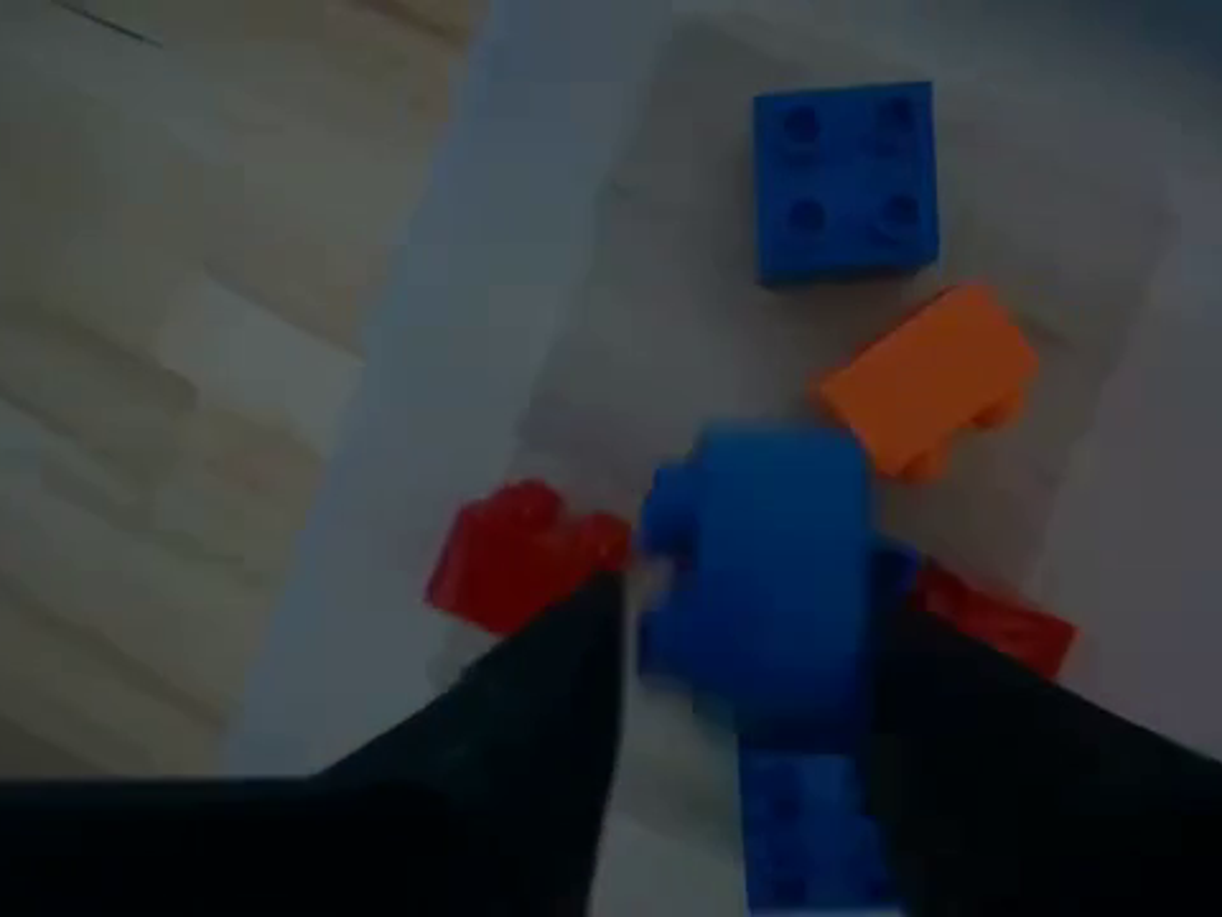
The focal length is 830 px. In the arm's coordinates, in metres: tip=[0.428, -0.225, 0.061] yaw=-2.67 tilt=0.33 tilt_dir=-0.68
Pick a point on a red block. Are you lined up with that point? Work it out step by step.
Red block: at (1022, 632)
Going straight down, the gripper lands at: (741, 602)
Gap right in the picture ≈ 0.045 m
Gap up in the picture ≈ -0.012 m
Picture right, in the arm's axes = (cos(yaw), sin(yaw)) = (cos(-2.67), sin(-2.67)) = (-0.891, -0.454)
Picture up, in the arm's axes = (-sin(yaw), cos(yaw)) = (0.454, -0.891)
Move = gap right · picture right + gap up · picture up = 0.045 · (-0.891, -0.454) + (-0.012) · (0.454, -0.891) = (-0.046, -0.010) m
New position = tip + move = (0.428, -0.225) + (-0.046, -0.010) = (0.382, -0.235) m
Distance to move = √((-0.046)² + (-0.010)²) = 0.047 m
Lined up (within 0.02 m)? 0.047 ≥ 0.02, so no
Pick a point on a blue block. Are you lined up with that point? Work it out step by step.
Blue block: at (846, 215)
Going straight down, the gripper lands at: (741, 602)
Gap right in the picture ≈ 0.016 m
Gap up in the picture ≈ 0.059 m
Picture right, in the arm's axes = (cos(yaw), sin(yaw)) = (cos(-2.67), sin(-2.67)) = (-0.891, -0.454)
Picture up, in the arm's axes = (-sin(yaw), cos(yaw)) = (0.454, -0.891)
Move = gap right · picture right + gap up · picture up = 0.016 · (-0.891, -0.454) + 0.059 · (0.454, -0.891) = (0.013, -0.060) m
New position = tip + move = (0.428, -0.225) + (0.013, -0.060) = (0.441, -0.285) m
Distance to move = √(0.013² + (-0.060)²) = 0.061 m
Lined up (within 0.02 m)? 0.061 ≥ 0.02, so no
